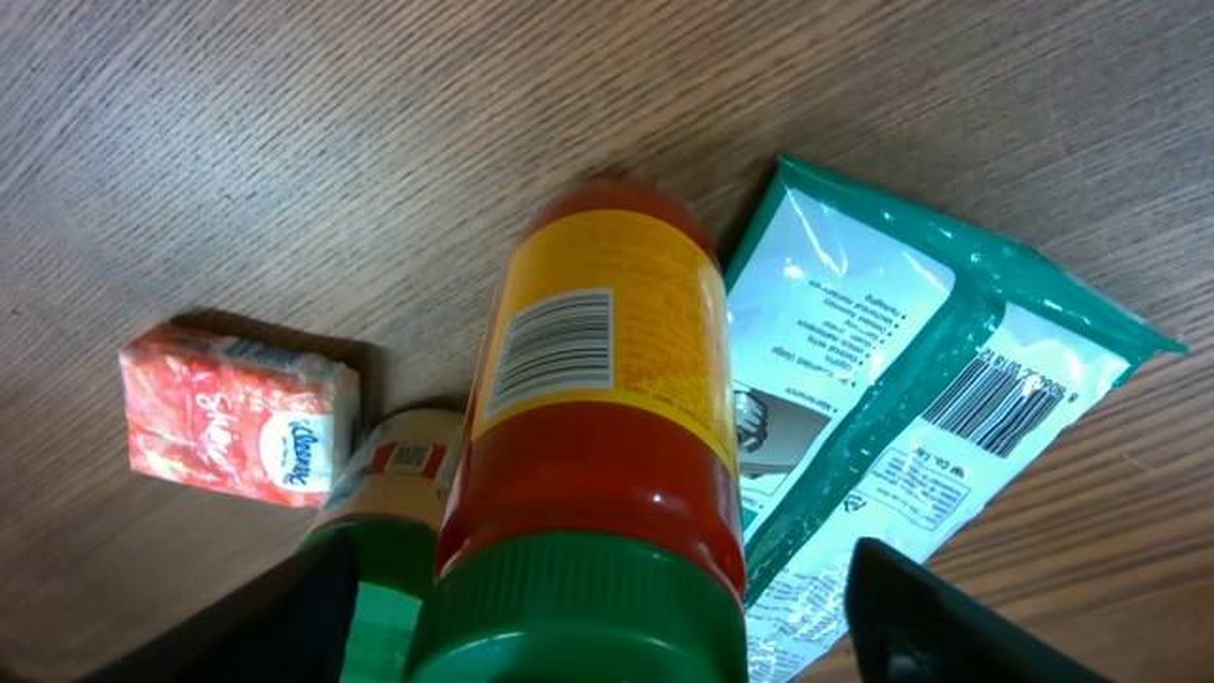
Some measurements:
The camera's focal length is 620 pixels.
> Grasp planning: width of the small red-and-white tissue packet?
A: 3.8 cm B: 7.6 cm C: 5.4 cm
B: 7.6 cm
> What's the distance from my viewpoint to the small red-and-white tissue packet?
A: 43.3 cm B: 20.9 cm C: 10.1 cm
B: 20.9 cm
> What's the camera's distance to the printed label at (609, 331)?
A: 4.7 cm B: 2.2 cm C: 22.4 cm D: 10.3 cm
D: 10.3 cm
